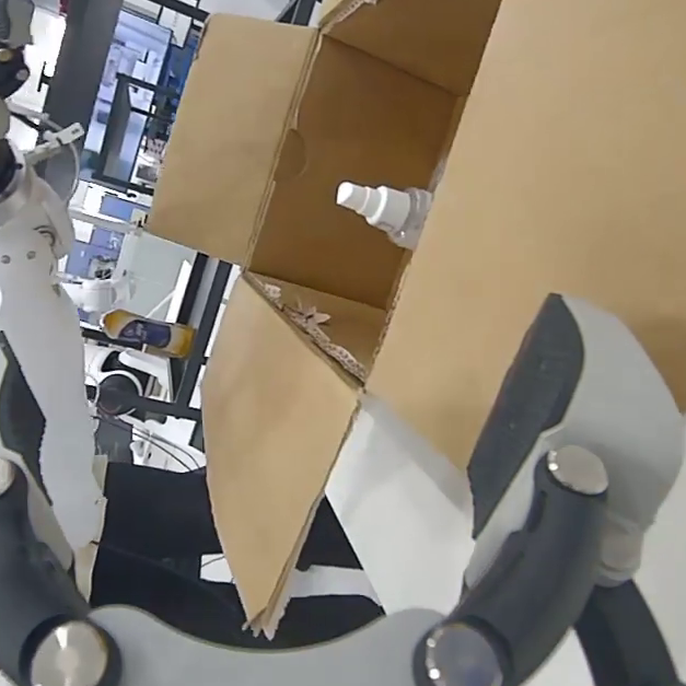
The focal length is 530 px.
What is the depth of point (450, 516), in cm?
37.6
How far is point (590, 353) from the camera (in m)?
0.081
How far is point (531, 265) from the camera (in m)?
0.159
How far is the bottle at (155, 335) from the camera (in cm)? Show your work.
Real size ≈ 17.7 cm
Opposite edges: (102, 322), (191, 344)
Size in pixels = √((191 - 102)² + (344 - 322)²) = 92 px
Depth = focal length · real size / size in pixels = 530 · 17.7 / 92 = 102.0 cm
